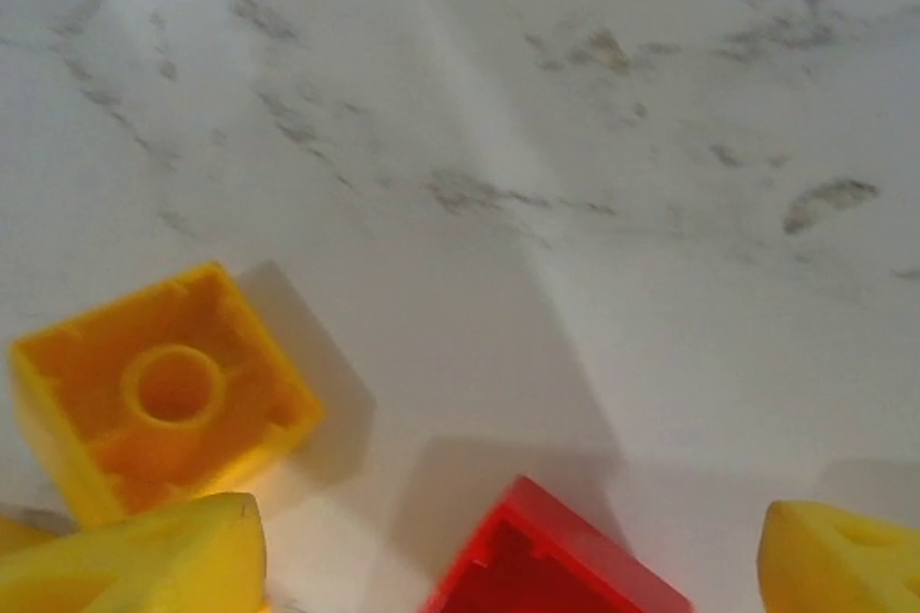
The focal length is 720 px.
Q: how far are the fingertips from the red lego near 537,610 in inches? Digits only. 0.4
